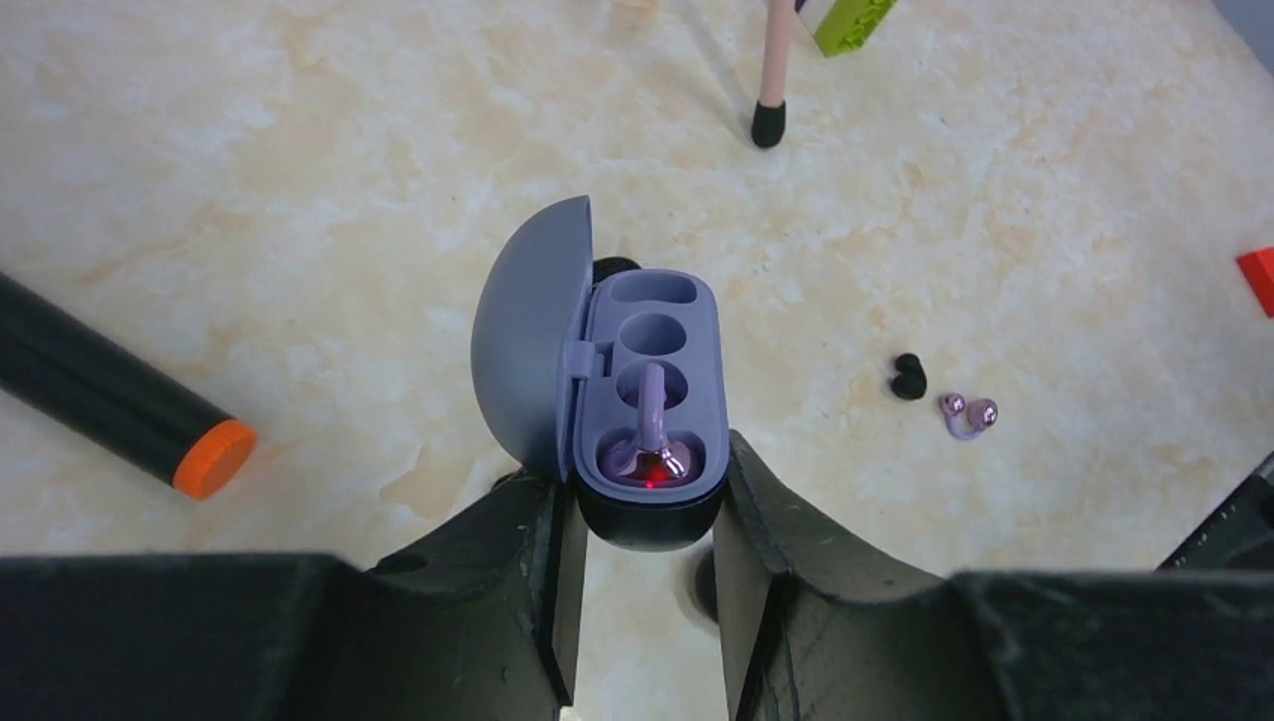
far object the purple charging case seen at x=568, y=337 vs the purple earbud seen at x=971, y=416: The purple earbud.
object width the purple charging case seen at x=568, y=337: 54 mm.
